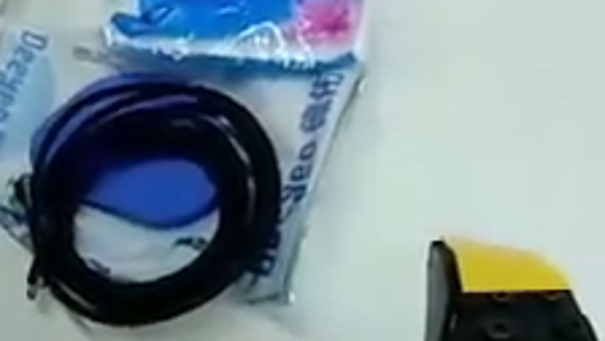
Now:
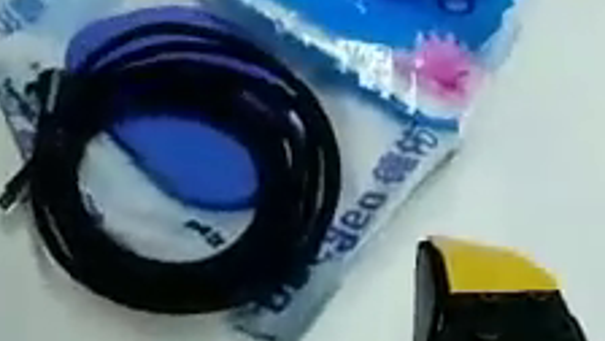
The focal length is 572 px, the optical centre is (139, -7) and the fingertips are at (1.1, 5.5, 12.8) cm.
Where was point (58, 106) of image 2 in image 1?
[35, 200]
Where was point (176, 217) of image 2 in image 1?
[165, 243]
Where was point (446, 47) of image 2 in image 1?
out of view
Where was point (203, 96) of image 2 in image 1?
[143, 138]
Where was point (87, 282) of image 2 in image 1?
[114, 321]
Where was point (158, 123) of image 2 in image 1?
[119, 177]
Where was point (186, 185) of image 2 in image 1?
[159, 213]
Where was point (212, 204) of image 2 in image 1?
[185, 219]
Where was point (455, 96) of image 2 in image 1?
[343, 33]
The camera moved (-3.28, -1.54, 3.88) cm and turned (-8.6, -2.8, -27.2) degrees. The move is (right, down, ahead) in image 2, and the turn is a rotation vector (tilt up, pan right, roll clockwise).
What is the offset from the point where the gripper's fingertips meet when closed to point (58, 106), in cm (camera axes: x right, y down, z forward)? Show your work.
Match in image 1: (35, 200)
Lens distortion: too large to triangulate
Depth by eye ≈ 21.6 cm
Right of the camera ≈ -3.2 cm
Down from the camera ≈ 4.4 cm
Offset = (right, down, depth) − fingertips = (-3.2, 4.4, 21.6) − (1.1, 5.5, 12.8) = (-4.3, -1.1, 8.8) cm
Between the fingers? no
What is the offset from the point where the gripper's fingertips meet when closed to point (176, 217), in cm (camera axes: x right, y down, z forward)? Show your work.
Match in image 1: (165, 243)
Lens distortion: too large to triangulate
Depth by eye ≈ 19.6 cm
Right of the camera ≈ 1.3 cm
Down from the camera ≈ 8.2 cm
Offset = (right, down, depth) − fingertips = (1.3, 8.2, 19.6) − (1.1, 5.5, 12.8) = (0.2, 2.7, 6.8) cm
Between the fingers? no
